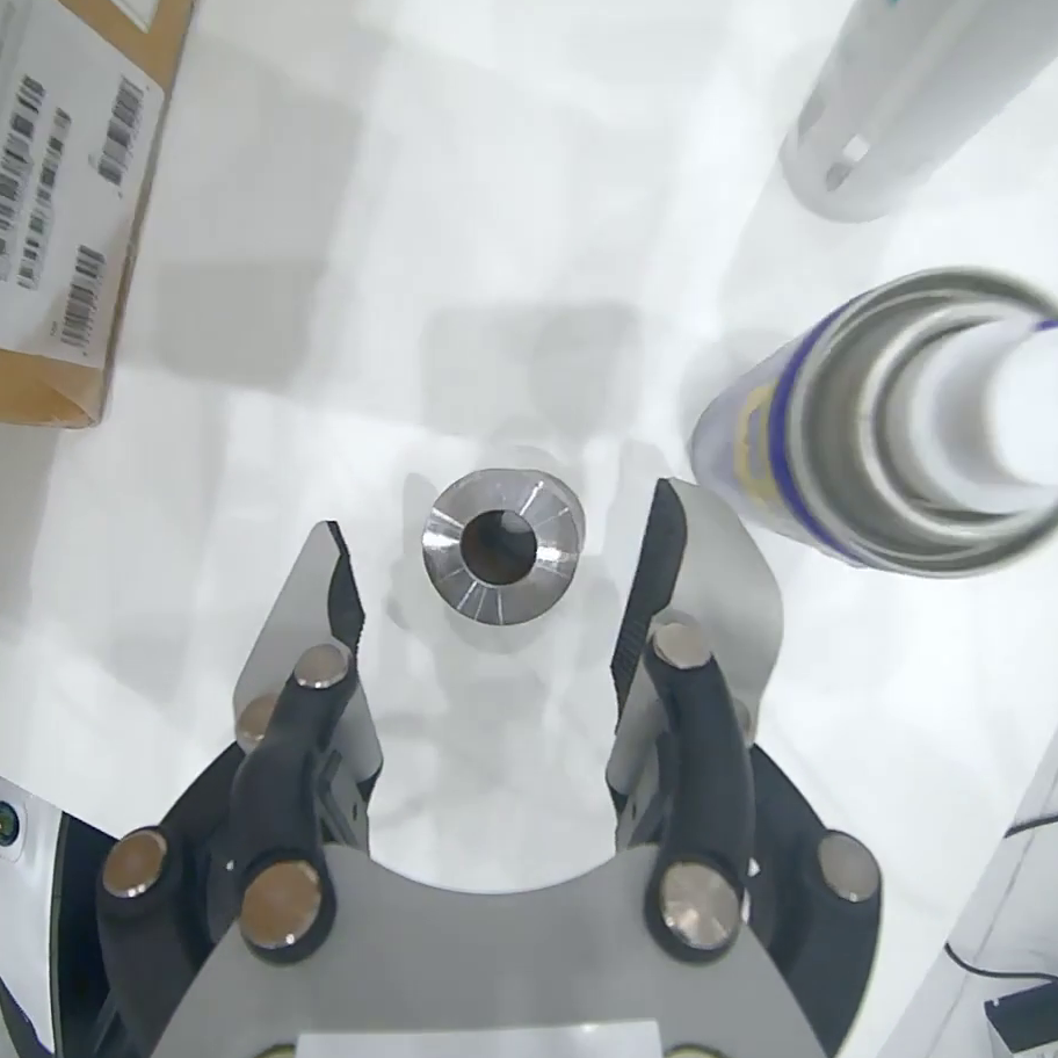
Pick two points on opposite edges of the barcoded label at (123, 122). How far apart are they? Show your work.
Actual size ≈ 3.3 cm
Edges: (108, 181), (134, 84)
Apparent size = √((134 − 108)² + (181 − 84)²) = 100 px
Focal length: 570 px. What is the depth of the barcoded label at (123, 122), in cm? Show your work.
Depth = focal length × actual size / apparent size = 570 × 3.3 / 100 = 18.8 cm
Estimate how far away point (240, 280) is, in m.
0.199
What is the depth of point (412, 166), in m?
0.182
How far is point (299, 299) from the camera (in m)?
0.195
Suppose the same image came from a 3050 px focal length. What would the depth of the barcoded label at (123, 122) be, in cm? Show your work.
Depth = focal length × actual size / apparent size = 3050 × 3.3 / 100 = 100.7 cm
